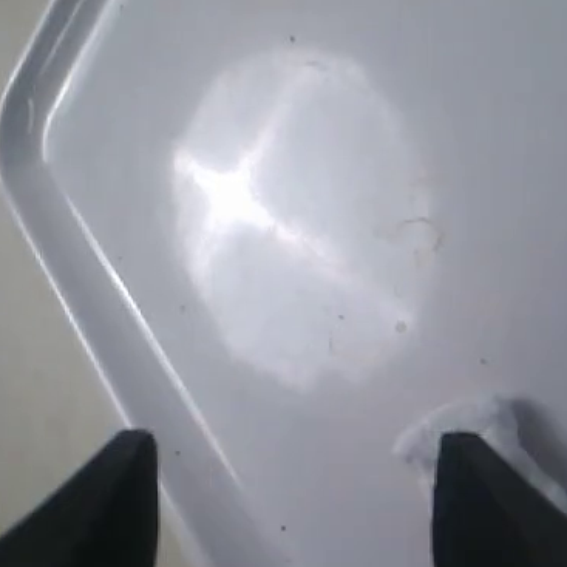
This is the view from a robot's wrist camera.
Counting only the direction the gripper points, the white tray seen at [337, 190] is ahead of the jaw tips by 8 cm.
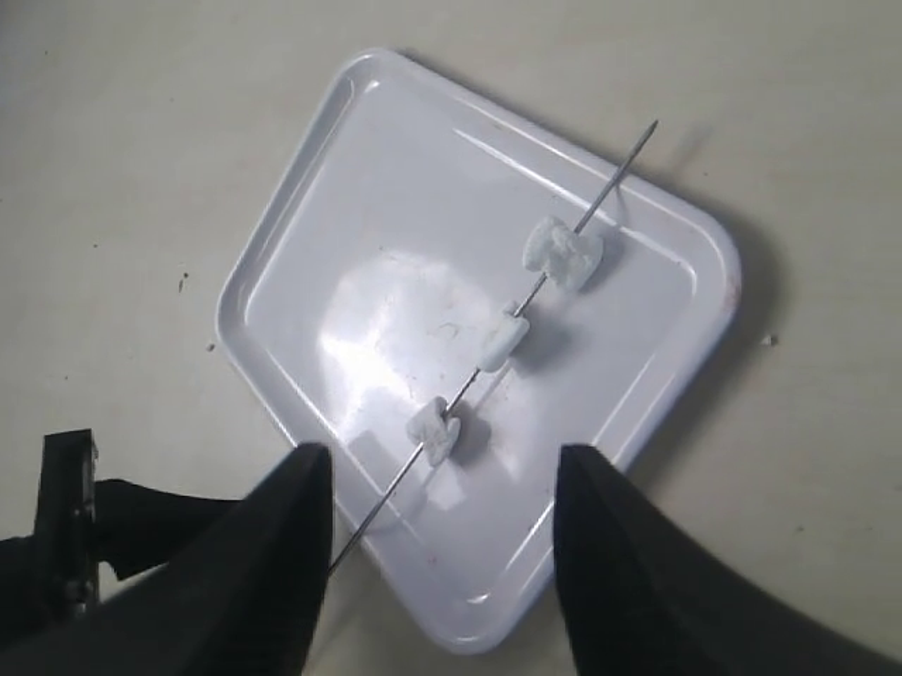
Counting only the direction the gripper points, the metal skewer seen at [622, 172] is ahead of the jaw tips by 17 cm.
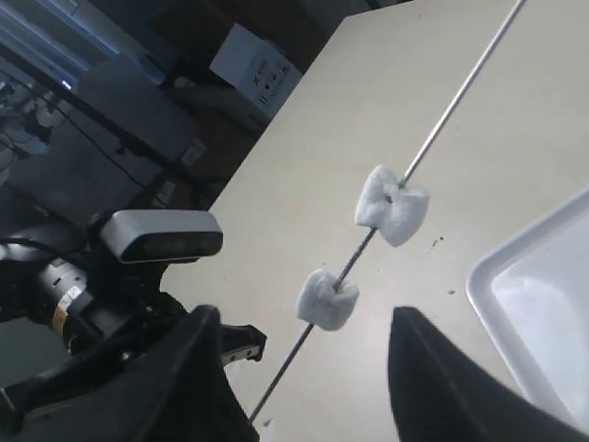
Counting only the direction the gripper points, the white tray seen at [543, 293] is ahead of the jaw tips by 23 cm.
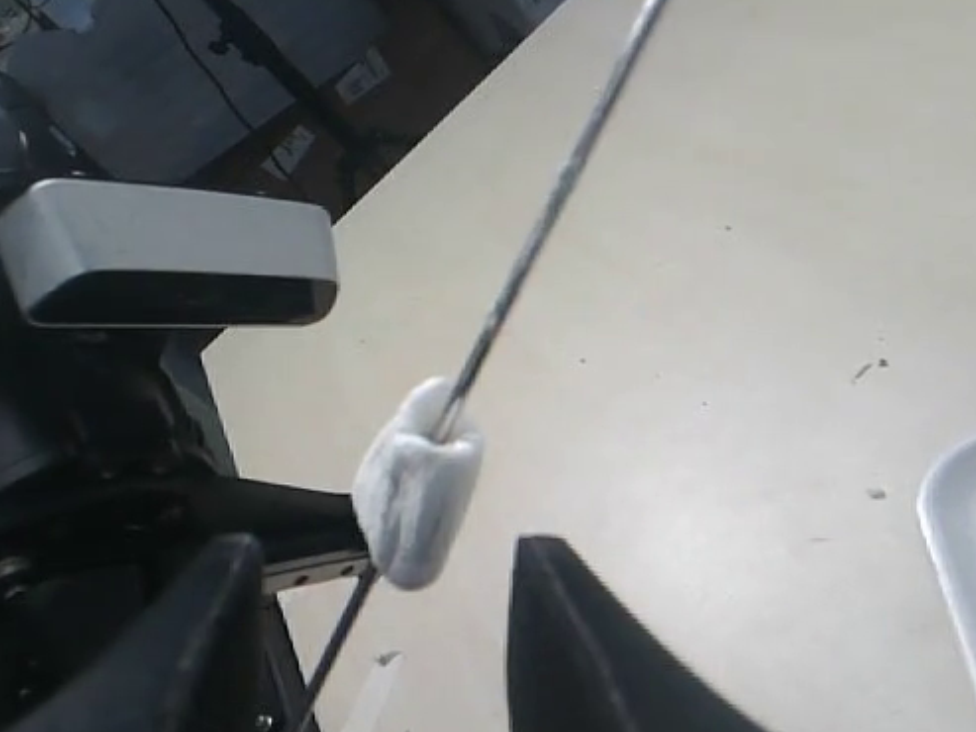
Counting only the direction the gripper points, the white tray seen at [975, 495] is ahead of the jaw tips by 20 cm.
